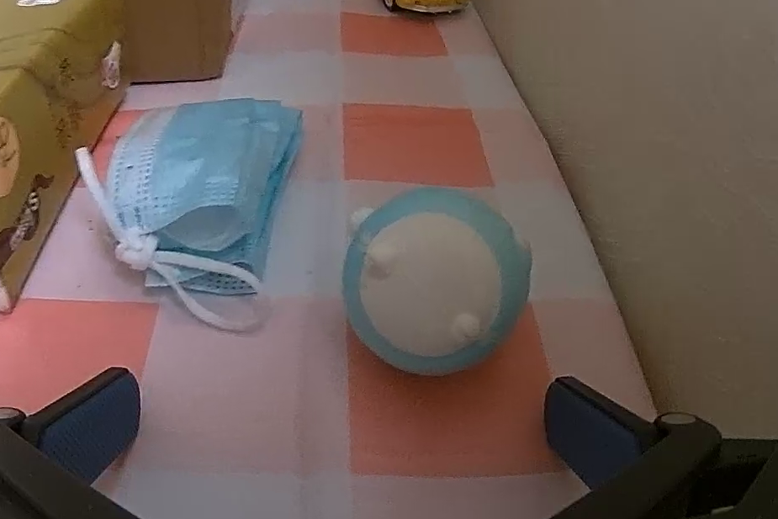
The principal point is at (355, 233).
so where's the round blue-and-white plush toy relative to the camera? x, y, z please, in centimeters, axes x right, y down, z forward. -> [1.9, 0.8, 13.6]
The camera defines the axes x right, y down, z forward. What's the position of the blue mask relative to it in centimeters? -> [-4.2, -1.5, 17.1]
